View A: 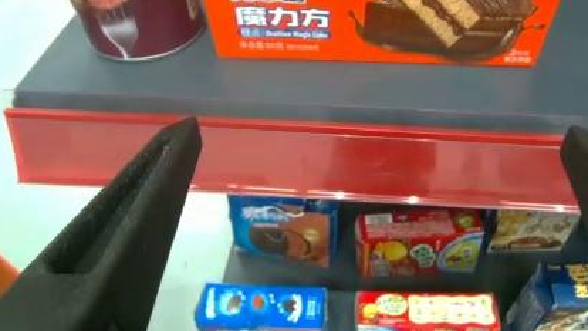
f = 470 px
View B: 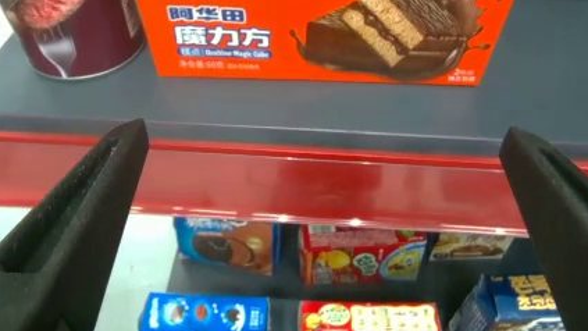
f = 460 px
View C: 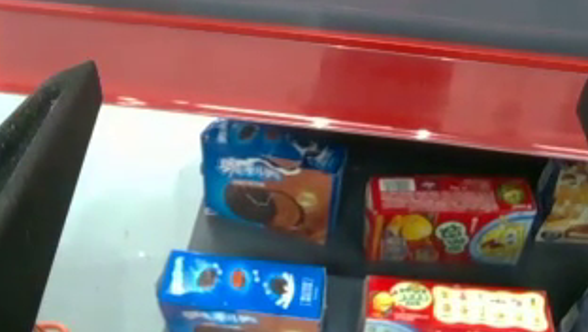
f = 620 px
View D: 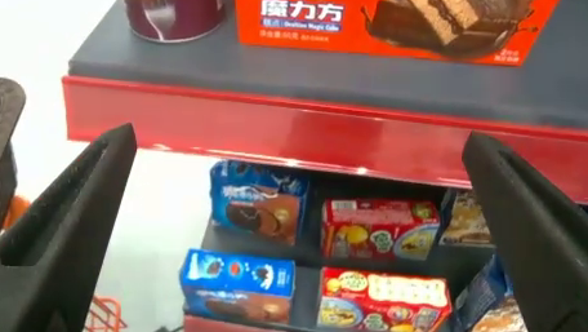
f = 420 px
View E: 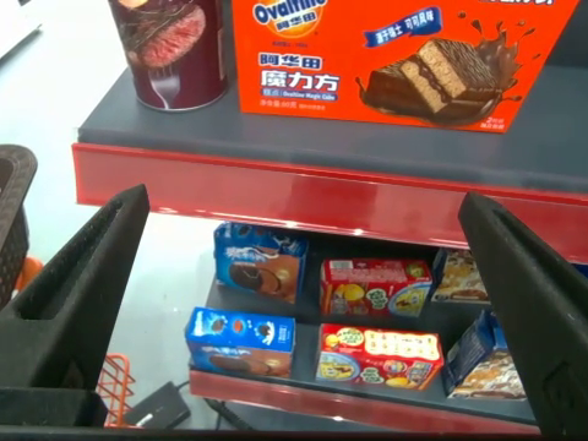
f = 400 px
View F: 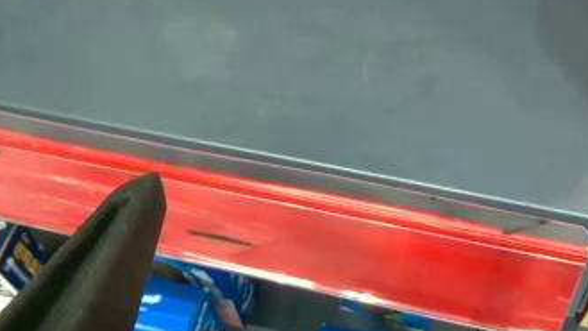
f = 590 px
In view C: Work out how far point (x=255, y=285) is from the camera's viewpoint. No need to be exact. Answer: approx. 50 cm
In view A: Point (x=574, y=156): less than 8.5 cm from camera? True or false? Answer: false
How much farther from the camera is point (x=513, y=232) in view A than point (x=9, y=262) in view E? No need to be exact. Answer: 25 cm
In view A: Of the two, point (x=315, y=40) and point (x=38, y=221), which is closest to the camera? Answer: point (x=315, y=40)
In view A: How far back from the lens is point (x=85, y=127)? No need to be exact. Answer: approx. 25 cm
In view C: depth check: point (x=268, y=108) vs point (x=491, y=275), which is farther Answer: point (x=491, y=275)
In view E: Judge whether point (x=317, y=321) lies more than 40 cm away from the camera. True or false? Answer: true
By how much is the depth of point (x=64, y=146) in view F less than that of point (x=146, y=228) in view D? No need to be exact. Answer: 89 cm
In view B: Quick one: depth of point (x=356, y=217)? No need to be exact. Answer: approx. 23 cm
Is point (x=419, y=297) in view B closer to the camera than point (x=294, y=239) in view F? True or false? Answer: false
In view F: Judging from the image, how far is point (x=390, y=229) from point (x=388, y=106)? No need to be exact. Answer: approx. 5 cm
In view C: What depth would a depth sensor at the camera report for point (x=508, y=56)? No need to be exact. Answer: approx. 23 cm
